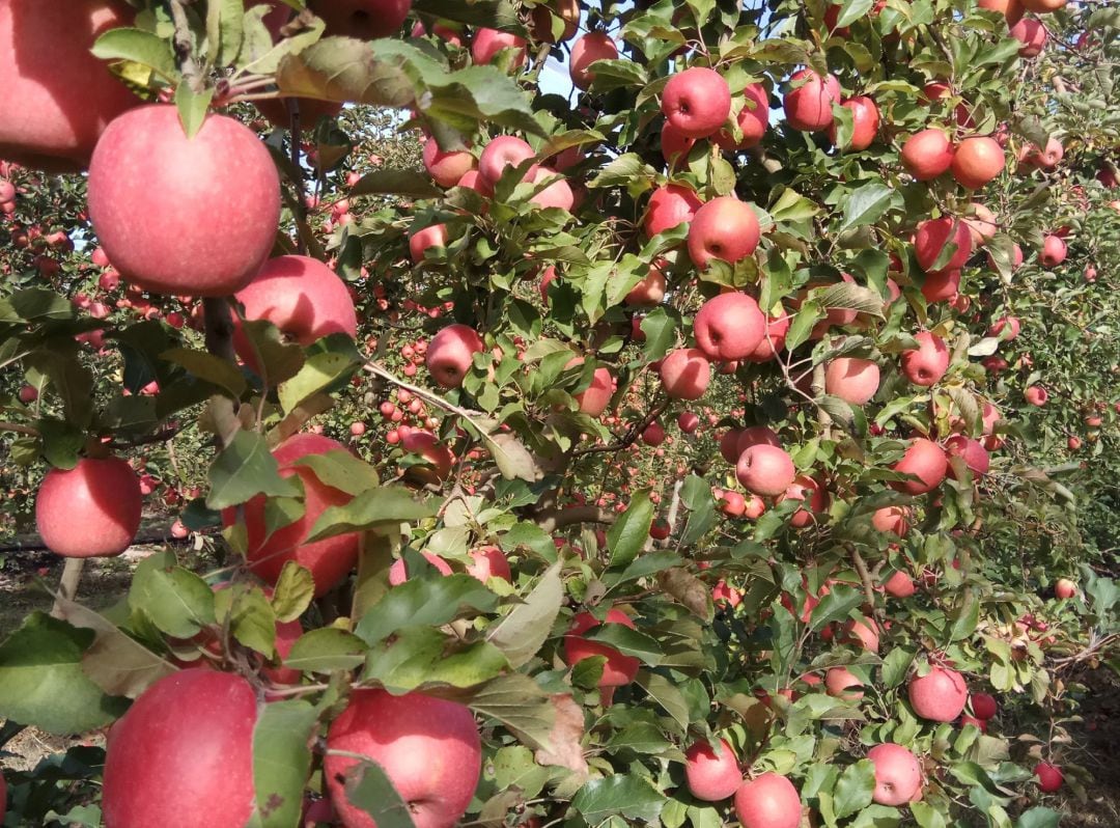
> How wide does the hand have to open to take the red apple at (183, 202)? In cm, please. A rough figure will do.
9 centimeters or so.
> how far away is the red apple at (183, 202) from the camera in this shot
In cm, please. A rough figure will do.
Looks like 53 centimeters.
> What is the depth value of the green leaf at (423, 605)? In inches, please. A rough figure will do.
The green leaf at (423, 605) sits about 23 inches away.
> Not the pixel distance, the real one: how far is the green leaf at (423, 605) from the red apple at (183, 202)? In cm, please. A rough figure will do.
Best guess: 22 centimeters.
